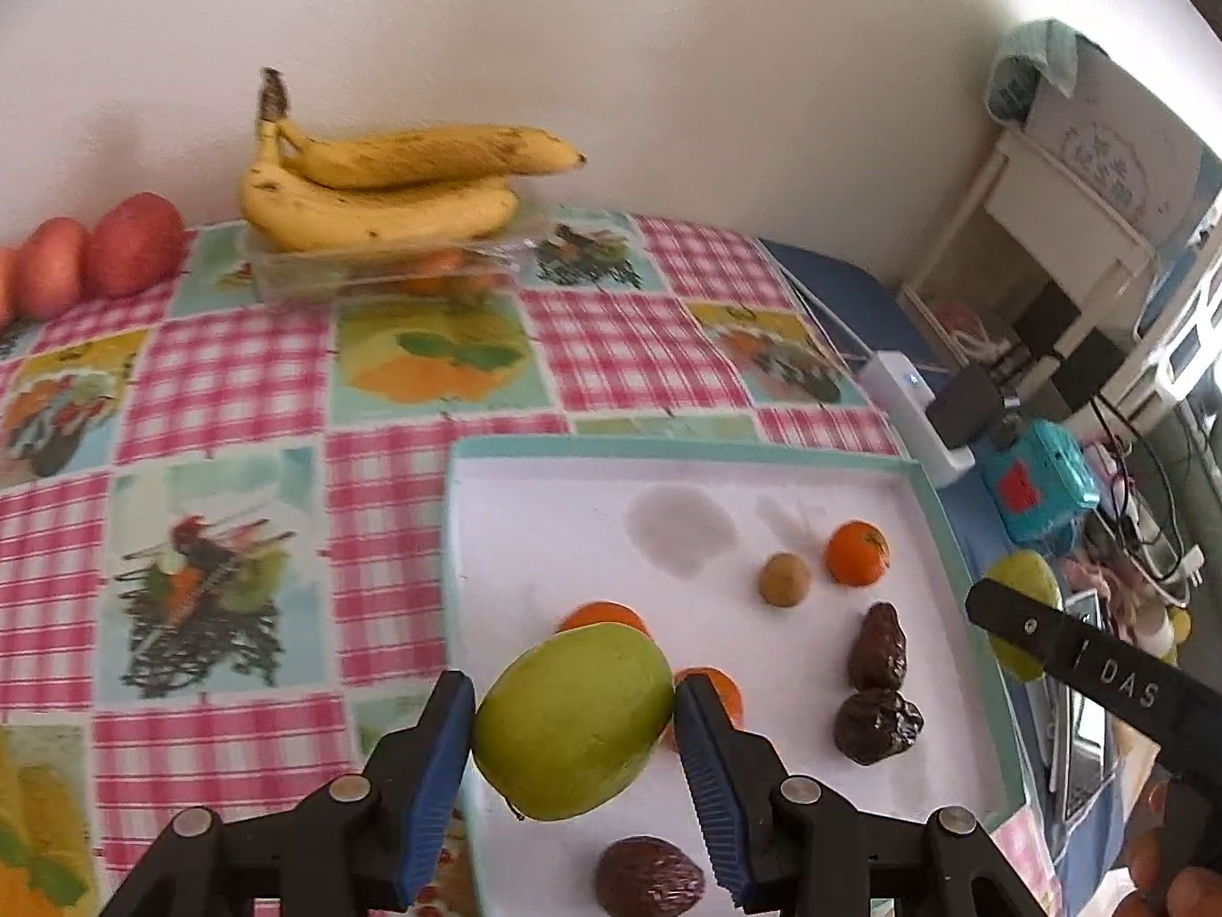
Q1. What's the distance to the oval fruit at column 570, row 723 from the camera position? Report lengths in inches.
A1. 4.1 inches

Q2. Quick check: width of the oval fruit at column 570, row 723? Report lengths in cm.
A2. 4.7 centimeters

